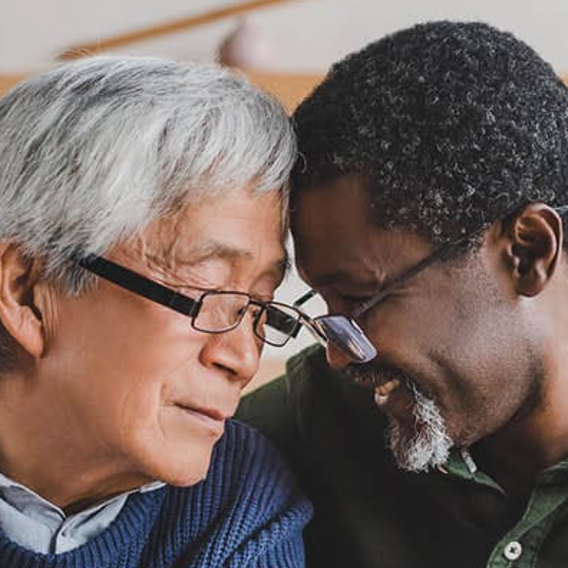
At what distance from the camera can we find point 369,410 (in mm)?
1665

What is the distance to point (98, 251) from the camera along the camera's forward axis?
4.39 ft

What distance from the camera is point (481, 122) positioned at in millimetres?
1488

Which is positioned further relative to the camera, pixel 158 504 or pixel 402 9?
pixel 402 9

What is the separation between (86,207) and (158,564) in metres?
0.33

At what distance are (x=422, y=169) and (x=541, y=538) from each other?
38cm

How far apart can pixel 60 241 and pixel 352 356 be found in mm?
312

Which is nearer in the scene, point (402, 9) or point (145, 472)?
point (145, 472)

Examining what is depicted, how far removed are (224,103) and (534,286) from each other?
0.37 meters

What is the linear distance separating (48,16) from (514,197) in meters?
1.95

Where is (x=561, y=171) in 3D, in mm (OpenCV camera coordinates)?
(278, -112, 1553)

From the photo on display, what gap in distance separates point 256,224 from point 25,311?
224mm

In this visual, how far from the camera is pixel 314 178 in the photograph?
148 cm

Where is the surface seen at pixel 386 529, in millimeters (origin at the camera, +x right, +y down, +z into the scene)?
(108, 258, 1582)

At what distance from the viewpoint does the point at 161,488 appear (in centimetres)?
143

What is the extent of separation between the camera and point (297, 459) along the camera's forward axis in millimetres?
1671

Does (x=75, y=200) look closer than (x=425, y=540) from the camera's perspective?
Yes

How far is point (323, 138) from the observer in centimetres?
148

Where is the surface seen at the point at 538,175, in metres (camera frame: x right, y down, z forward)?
(0.25, -0.11, 1.53)

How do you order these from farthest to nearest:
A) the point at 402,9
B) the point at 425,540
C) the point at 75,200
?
the point at 402,9 > the point at 425,540 > the point at 75,200

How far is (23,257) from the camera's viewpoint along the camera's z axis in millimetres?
1368

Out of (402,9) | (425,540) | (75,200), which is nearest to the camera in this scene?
(75,200)

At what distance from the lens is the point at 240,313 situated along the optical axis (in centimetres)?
137
